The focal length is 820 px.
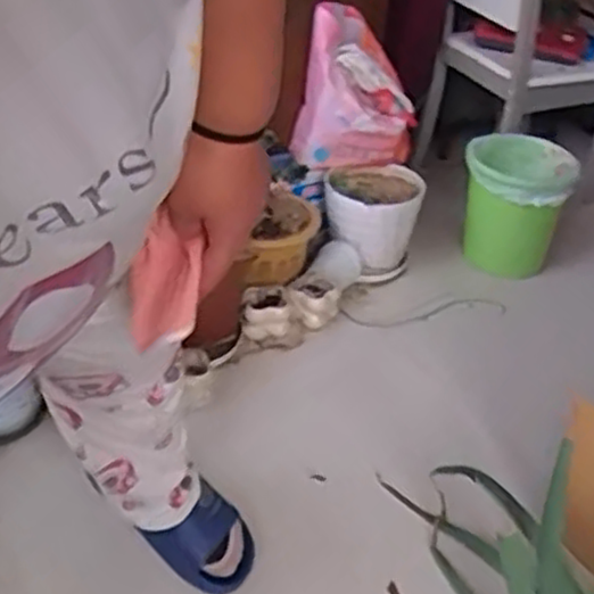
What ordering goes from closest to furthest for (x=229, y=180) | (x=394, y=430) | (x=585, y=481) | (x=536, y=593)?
(x=229, y=180) → (x=536, y=593) → (x=585, y=481) → (x=394, y=430)

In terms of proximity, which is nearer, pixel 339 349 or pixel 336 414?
pixel 336 414

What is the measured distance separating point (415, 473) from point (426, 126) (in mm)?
1343

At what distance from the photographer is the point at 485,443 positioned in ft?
4.715

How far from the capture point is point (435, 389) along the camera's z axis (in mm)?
1571

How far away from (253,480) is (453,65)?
52.53 inches

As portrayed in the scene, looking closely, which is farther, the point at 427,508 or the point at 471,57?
the point at 471,57

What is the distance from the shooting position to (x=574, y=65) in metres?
2.048

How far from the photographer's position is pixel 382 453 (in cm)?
142.7

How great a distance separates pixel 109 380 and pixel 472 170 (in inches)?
47.55

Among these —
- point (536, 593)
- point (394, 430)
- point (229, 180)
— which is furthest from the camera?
point (394, 430)

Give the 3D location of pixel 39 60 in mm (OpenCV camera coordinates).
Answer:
(-83, -77, 267)

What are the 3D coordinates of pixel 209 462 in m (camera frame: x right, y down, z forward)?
(-0.142, 0.274, 1.422)

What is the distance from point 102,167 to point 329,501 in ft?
3.711

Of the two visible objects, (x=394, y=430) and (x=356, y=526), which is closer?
(x=356, y=526)

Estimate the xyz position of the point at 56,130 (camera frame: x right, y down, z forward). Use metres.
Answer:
(-0.082, -0.057, 0.284)

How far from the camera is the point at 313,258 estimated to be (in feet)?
6.224

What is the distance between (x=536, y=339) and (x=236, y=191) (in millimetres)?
1265

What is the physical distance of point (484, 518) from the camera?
127.0 centimetres

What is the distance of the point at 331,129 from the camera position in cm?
188.9

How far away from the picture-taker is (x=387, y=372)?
1605 mm

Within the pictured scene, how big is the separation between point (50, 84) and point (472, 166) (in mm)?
1659

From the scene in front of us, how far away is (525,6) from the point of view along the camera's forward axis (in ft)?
6.180
